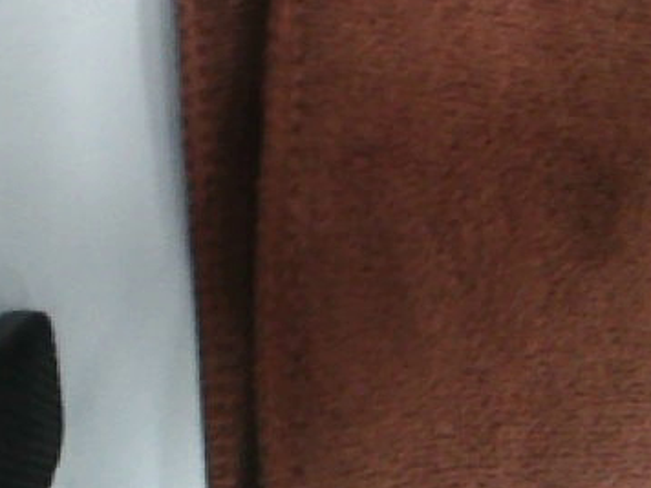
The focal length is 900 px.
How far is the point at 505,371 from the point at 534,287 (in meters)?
0.014

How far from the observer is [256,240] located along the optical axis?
0.424 feet

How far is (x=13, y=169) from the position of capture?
124 millimetres

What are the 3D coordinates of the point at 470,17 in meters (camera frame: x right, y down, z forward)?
(0.022, -0.035, 0.136)

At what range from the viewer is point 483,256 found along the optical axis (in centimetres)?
14.2

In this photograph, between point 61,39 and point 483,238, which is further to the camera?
point 483,238

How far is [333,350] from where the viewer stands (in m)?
0.134

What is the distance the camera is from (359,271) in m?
0.135

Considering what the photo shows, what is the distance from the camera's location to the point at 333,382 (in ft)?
0.442

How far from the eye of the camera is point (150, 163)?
0.129 m

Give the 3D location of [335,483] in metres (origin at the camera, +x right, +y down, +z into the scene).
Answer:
(0.002, 0.034, 0.135)

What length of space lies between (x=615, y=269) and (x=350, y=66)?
5.8cm

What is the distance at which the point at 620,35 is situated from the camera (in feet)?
0.472

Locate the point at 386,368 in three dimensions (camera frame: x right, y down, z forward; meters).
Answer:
(0.009, 0.018, 0.138)

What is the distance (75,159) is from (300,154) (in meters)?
0.031

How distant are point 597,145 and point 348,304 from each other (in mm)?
50

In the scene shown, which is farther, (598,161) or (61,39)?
(598,161)

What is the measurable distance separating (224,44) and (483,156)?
44mm

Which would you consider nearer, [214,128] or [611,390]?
[214,128]

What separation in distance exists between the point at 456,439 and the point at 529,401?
0.046 feet

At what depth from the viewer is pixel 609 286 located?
0.151m
